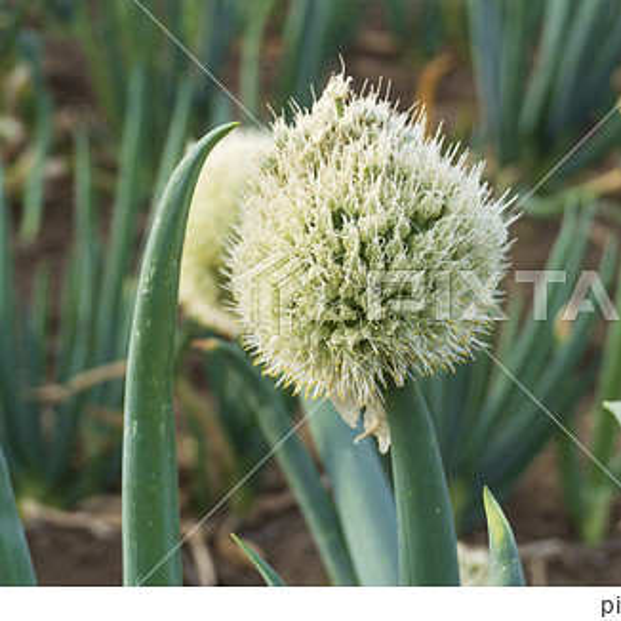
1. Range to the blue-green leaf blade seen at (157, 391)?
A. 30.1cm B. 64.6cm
A
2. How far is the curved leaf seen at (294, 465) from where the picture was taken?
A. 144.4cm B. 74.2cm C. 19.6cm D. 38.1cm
D
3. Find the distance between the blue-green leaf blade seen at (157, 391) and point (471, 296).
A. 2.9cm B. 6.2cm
B
